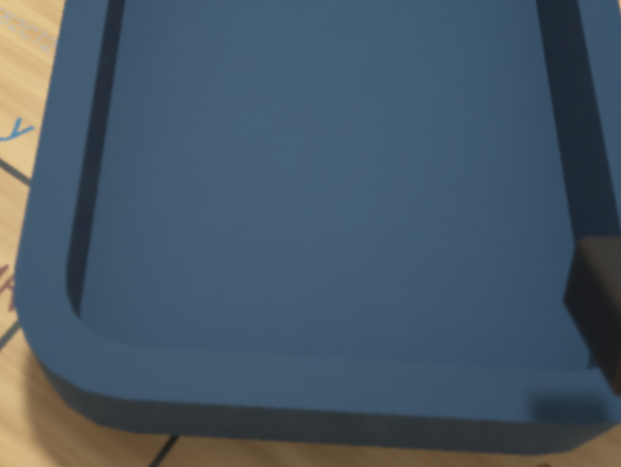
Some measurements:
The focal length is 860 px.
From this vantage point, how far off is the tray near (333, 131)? Close to 164 millimeters.
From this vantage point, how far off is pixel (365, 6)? Close to 179 millimeters.
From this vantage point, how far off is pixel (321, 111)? Close to 166 millimeters.
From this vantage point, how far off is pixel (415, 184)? Close to 161 millimeters.
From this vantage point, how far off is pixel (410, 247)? Close to 155 millimeters.
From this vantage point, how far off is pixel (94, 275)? Close to 146 millimeters.
